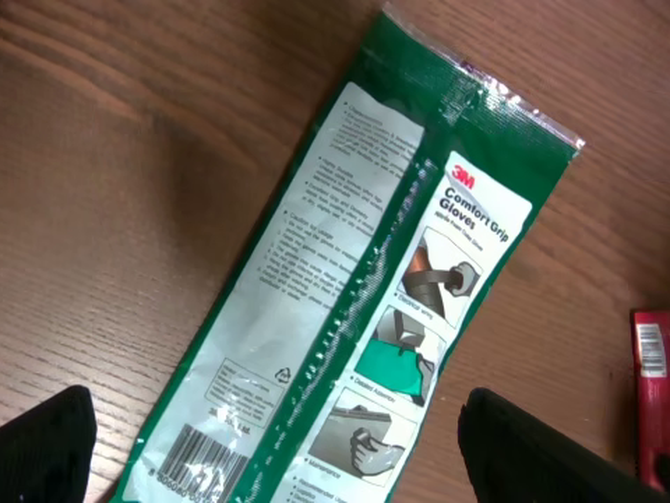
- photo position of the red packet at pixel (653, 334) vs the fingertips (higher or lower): higher
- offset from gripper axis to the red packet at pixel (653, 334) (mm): 244 right; 102 down
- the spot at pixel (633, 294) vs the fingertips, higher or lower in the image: higher
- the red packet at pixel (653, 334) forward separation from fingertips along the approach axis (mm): 166
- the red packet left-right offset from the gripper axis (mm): 244 right
